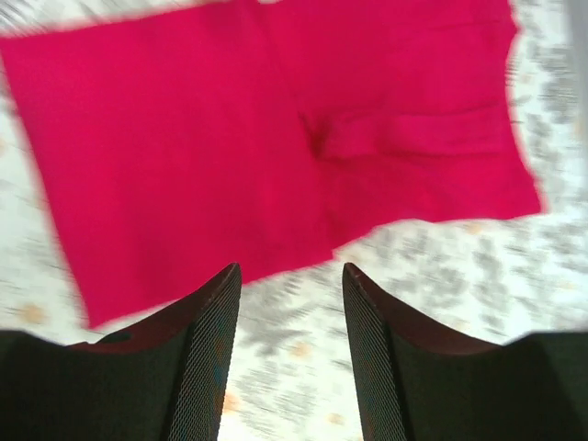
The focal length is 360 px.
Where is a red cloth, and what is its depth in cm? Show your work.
Pixel: (209, 137)
Endpoints: (44, 183), (504, 64)
Apparent size = sqrt((504 - 44)^2 + (183 - 64)^2) = 475 px
True size ≈ 42.6 cm
Distance = focal length * true size / apparent size = 360 * 42.6 / 475 = 32.3 cm
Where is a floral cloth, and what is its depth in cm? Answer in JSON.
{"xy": [499, 280], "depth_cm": 36.7}
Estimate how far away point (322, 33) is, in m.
0.314
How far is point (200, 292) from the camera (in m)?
0.108
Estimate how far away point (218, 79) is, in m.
0.299
